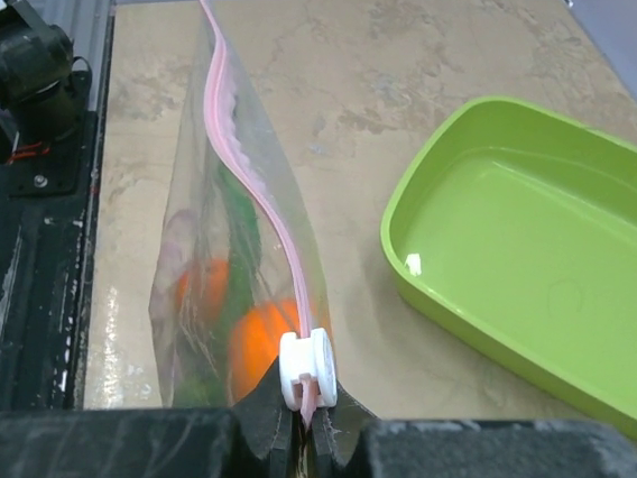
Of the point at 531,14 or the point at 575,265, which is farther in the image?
the point at 531,14

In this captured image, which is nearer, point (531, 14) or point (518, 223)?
point (518, 223)

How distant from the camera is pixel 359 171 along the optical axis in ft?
1.882

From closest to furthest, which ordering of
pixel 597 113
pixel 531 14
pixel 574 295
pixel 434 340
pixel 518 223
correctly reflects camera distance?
pixel 434 340 < pixel 574 295 < pixel 518 223 < pixel 597 113 < pixel 531 14

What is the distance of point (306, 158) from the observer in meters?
0.579

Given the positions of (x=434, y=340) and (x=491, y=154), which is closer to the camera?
(x=434, y=340)

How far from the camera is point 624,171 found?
523 mm

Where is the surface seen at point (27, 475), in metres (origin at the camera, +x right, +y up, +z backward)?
(-0.019, -0.015, -0.030)

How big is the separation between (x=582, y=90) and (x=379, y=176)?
342 millimetres

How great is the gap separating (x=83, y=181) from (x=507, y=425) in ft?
1.895

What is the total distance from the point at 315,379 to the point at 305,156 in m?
0.498

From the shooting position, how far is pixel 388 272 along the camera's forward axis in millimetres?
503

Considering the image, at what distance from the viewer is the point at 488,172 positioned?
22.82 inches

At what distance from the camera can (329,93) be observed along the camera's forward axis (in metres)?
0.641

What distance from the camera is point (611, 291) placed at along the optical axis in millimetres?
503

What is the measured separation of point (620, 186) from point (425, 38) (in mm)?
347

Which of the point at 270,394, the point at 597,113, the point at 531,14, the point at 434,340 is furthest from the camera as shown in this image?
the point at 531,14

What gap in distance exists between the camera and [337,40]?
704mm

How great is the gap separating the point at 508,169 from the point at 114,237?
0.452 meters

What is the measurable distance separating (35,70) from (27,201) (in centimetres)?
13.9

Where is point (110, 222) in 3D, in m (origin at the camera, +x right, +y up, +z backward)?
(-0.223, 0.017, -0.515)

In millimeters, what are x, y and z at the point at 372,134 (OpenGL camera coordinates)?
(67, 130, -607)

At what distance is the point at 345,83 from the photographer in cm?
65.5
